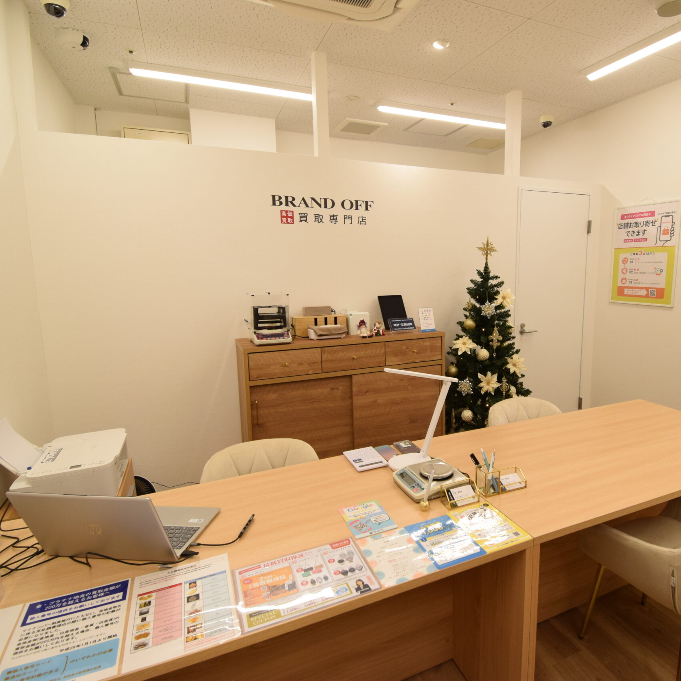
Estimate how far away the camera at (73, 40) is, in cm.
236.0
